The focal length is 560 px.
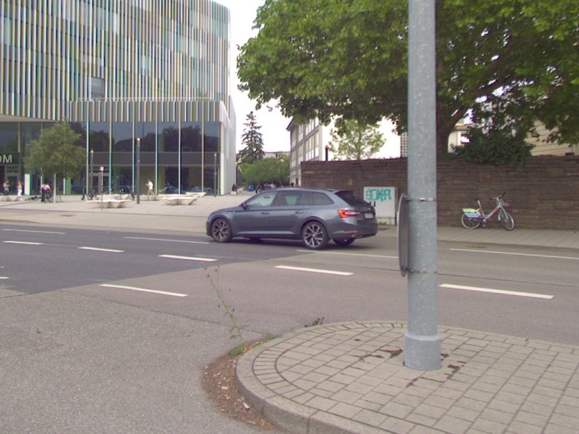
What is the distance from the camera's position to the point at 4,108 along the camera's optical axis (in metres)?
51.2

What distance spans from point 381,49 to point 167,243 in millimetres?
8152

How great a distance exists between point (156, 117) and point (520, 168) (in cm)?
4621

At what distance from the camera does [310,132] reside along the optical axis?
65.2 m

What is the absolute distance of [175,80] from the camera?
238 ft

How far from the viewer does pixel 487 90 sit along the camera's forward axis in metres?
21.1

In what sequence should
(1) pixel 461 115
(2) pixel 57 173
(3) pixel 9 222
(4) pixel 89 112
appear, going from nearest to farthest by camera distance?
1. (1) pixel 461 115
2. (3) pixel 9 222
3. (2) pixel 57 173
4. (4) pixel 89 112

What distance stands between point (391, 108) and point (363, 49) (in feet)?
25.7

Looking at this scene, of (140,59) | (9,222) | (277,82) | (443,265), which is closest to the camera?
(443,265)

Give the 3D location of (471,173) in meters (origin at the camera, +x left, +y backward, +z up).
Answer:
(-6.09, -19.39, 1.44)

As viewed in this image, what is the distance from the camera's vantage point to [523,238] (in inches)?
647

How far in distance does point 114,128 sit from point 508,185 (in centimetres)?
4781

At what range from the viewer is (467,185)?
19.5m

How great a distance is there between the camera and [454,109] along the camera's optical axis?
2025 centimetres

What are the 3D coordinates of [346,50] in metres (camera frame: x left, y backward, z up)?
(-1.54, -15.09, 4.41)

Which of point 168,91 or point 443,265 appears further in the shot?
point 168,91

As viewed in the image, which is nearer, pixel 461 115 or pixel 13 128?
pixel 461 115

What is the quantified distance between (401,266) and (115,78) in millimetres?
59788

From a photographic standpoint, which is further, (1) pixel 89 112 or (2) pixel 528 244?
(1) pixel 89 112

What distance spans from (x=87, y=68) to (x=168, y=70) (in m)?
13.6

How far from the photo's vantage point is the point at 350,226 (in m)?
13.2

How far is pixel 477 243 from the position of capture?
15872 mm

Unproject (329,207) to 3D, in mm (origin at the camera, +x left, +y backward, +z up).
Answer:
(-905, -13274, 233)
